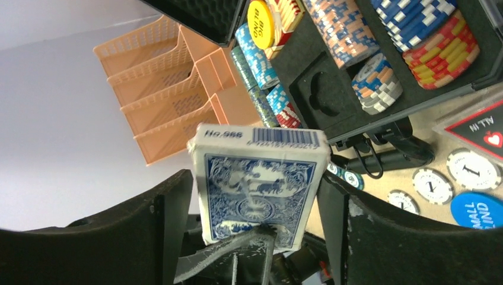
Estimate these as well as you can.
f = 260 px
[request] Measured only along the gripper's pointing direction, how far away from the fingertips is the yellow BIG BLIND button? In cm, please.
[reply] 19.1
